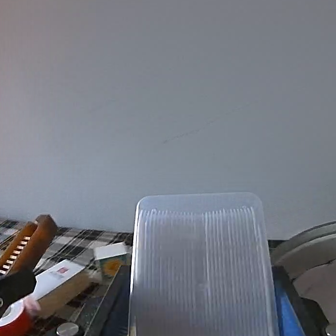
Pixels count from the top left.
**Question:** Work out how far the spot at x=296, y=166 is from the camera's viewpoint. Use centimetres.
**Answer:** Somewhere near 34.1 centimetres.

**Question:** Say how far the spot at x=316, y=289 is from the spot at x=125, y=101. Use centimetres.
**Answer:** Best guess: 32.8 centimetres.

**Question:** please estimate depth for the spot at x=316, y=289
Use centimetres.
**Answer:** 24.6 centimetres.

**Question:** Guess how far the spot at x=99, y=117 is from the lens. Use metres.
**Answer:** It's 0.417 metres away.

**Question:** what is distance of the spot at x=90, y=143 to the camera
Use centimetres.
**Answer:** The depth is 43.4 centimetres.

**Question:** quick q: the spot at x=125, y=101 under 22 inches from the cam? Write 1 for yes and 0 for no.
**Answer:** 1

